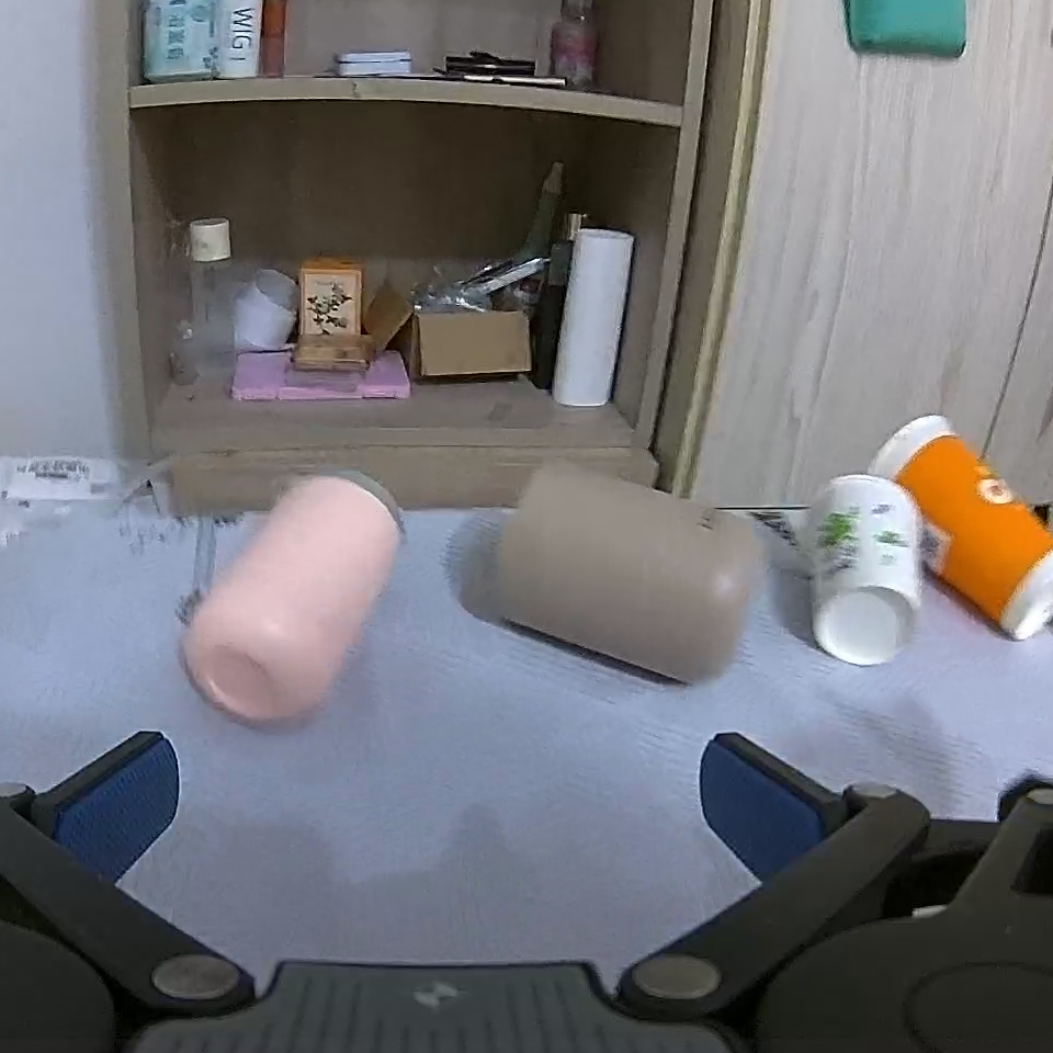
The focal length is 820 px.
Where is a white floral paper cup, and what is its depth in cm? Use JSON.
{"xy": [865, 568], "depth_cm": 34.7}
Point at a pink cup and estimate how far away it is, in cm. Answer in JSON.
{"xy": [295, 600], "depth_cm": 29.8}
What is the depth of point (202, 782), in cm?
28.5
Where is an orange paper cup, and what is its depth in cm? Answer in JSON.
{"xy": [981, 529], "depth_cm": 39.3}
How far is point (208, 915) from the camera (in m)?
0.238
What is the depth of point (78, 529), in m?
0.419
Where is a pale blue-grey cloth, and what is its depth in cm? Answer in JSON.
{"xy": [530, 770], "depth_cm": 30.2}
